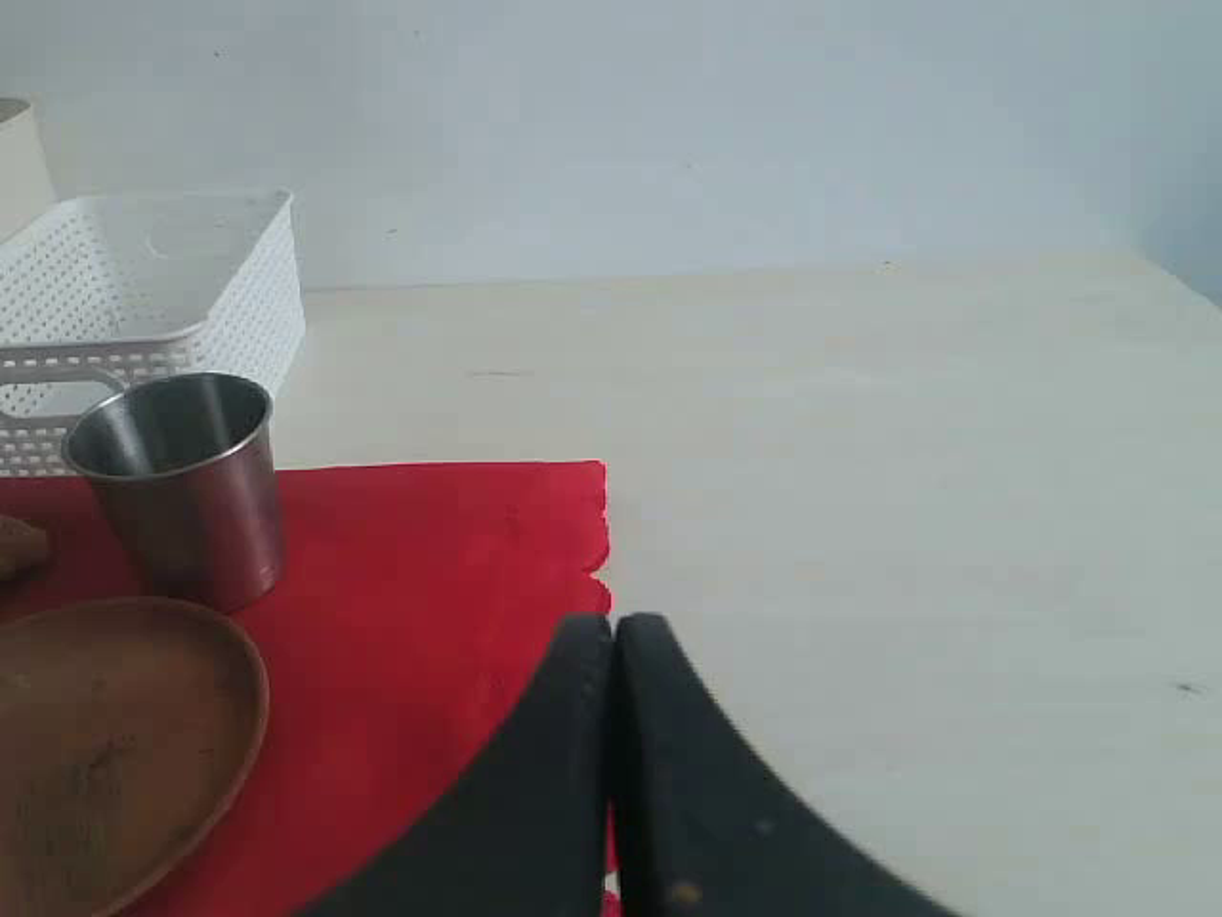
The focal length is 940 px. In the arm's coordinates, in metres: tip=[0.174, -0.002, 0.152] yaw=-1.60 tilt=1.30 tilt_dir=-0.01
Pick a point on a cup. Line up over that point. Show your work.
Cup: pixel (182, 488)
Where the gripper would land: below the image
Offset right in the image ≈ -0.163 m
Offset up in the image ≈ 0.192 m
Image right, in the arm's axes = (cos(yaw), sin(yaw)) = (cos(-1.60), sin(-1.60)) = (-0.029, -1.000)
Image up, in the arm's axes = (-sin(yaw), cos(yaw)) = (1.000, -0.029)
Move = offset right × image right + offset up × image up = -0.163 × (-0.029, -1.000) + 0.192 × (1.000, -0.029) = (0.197, 0.157) m
Goal = tip + move = (0.174, -0.002) + (0.197, 0.157) = (0.371, 0.155) m
Distance to move = √(0.197² + 0.157²) = 0.252 m
Lined up already (within 0.02 m)? 0.252 ≥ 0.02, so no
